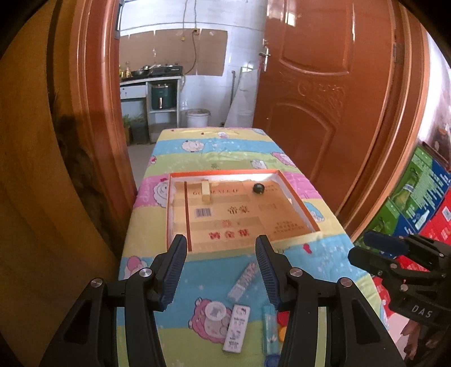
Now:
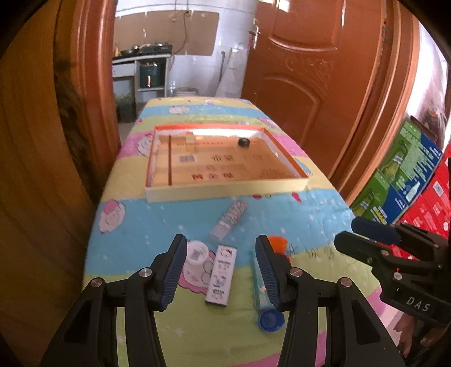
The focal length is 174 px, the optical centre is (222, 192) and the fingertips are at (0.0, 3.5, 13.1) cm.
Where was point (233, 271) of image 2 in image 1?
[246, 326]
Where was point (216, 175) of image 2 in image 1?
[232, 233]
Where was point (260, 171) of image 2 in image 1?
[275, 224]
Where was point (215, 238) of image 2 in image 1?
[232, 298]
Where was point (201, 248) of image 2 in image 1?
[220, 306]
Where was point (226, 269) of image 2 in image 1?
[240, 325]
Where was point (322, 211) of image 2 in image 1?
[331, 260]
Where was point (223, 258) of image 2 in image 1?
[239, 316]
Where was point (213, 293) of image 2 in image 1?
[229, 344]
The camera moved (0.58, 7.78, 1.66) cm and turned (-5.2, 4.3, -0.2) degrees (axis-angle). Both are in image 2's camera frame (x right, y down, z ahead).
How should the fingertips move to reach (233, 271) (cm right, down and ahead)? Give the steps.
Same point in image 1: (246, 326)
Lens distortion: too large to triangulate
Depth by eye ≈ 19.5 cm
Right of the camera ≈ 1.3 cm
Down from the camera ≈ 9.5 cm
From the fingertips = (right, down, depth) - fingertips = (1.3, 9.5, 19.5) - (0.0, 3.5, 13.1) = (1.3, 6.0, 6.4) cm
If I closed now, would that point be between the fingertips? no
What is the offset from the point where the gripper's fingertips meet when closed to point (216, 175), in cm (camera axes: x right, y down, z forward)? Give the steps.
Same point in image 1: (232, 233)
Lens distortion: small
With the camera's turn undone = (232, 233) rotated by (5.2, -4.3, 0.2) degrees = (219, 217)
Parallax in y = 217 - 175 = 42 px
Pixels from centre = 217 - 192 = 25 px
Depth = (focal length × move down - pixels from centre × move ahead) / parallax = (174 × 7.78 - 25 × 1.66) / 42 = (1353.72 - 41.5) / 42 = 1312.22 / 42 = 31.2 cm
Right of the camera = (x - centre x) × depth / focal length = (216 - 222) × 31.2 / 174 = -1.1 cm
Down from the camera = (y - centre y) × depth / focal length = (175 - 192) × 31.2 / 174 = -3.0 cm
From the fingertips = (right, down, depth) - fingertips = (-1.1, -3.0, 31.2) - (0.0, 3.5, 13.1) = (-1.1, -6.5, 18.1) cm
If I closed now, would that point be between the fingertips? no
